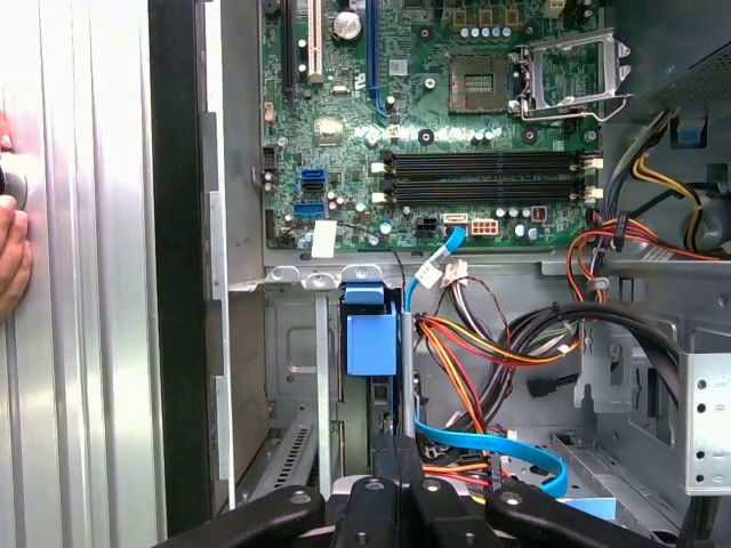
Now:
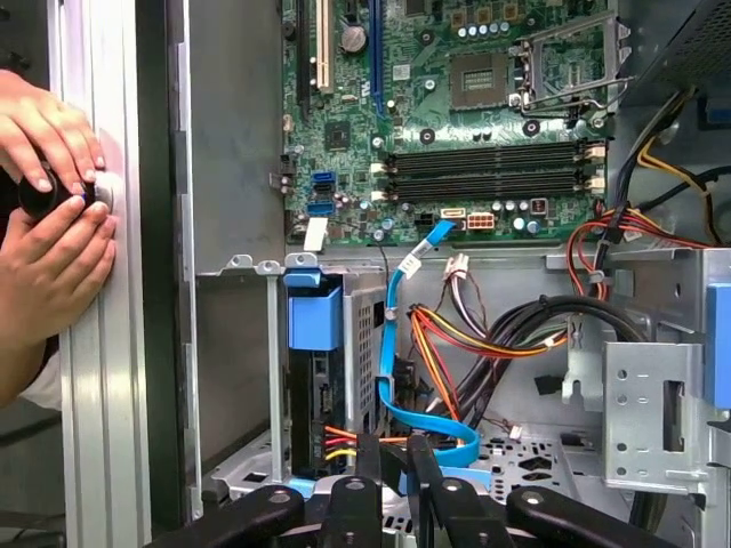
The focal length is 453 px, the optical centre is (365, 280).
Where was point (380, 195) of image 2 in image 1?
[382, 197]
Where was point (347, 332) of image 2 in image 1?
[409, 352]
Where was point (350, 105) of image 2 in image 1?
[341, 97]
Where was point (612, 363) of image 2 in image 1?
[692, 374]
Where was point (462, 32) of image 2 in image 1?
[464, 32]
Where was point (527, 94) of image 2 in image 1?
[526, 101]
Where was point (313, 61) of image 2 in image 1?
[303, 44]
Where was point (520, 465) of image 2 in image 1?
[531, 471]
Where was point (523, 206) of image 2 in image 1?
[526, 213]
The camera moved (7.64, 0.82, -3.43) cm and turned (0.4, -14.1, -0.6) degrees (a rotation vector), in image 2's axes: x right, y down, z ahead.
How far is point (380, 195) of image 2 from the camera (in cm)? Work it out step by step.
Same point in image 1: (382, 197)
Lens distortion: small
Corrected for the turn = (382, 197) rotated by (-0.4, 14.1, 0.6) degrees = (498, 198)
Disparity in x = 498 - 380 = 118 px
Pixels from centre = 498 - 365 = 133 px
Depth = (focal length × move right - pixels from centre × move ahead) / disparity = (453 × 7.64 - 133 × (-3.43)) / 118 = (3460.92 - (-456.19)) / 118 = 3917.11 / 118 = 33.2 cm
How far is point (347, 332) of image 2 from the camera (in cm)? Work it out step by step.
Same point in image 1: (409, 352)
Lens distortion: small
Corrected for the turn = (409, 352) rotated by (-0.4, 14.1, 0.6) degrees = (526, 361)
Disparity in x = 526 - 347 = 179 px
Pixels from centre = 526 - 365 = 161 px
Depth = (focal length × move right - pixels from centre × move ahead) / disparity = (453 × 7.64 - 161 × (-3.43)) / 179 = (3460.92 - (-552.23)) / 179 = 4013.15 / 179 = 22.4 cm
